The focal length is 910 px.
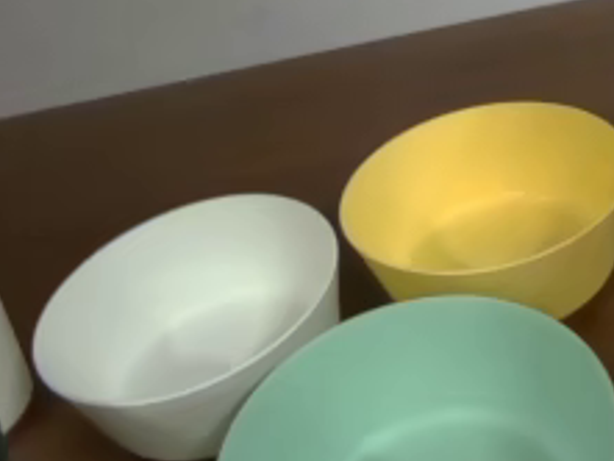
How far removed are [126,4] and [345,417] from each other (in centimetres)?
41.7

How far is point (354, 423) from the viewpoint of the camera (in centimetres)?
31.8

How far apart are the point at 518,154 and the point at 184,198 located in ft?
0.670

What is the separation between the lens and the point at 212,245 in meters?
0.408

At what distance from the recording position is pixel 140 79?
0.674m

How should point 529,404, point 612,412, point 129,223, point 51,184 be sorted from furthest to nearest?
point 51,184 > point 129,223 > point 529,404 > point 612,412

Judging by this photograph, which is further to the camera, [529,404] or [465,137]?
[465,137]

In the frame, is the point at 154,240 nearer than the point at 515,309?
No

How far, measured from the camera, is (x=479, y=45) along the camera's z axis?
572 mm

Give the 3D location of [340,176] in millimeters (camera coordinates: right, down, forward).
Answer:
(19, -30, 494)

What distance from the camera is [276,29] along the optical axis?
635 mm

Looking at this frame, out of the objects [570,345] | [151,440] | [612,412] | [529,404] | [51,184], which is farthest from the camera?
[51,184]

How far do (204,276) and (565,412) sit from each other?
183 millimetres

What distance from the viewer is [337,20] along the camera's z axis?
62.4 cm

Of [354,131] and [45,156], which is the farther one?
[45,156]

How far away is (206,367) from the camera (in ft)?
1.279

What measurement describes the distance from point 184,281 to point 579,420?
19.5cm

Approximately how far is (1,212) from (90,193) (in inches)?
2.25

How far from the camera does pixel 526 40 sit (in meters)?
0.561

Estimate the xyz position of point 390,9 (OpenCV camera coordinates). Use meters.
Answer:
(0.058, -0.153, 0.614)

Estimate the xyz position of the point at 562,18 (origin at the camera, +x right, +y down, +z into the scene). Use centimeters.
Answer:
(16.9, -14.1, 57.2)

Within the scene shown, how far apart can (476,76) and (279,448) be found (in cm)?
31.2

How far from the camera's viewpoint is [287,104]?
586mm
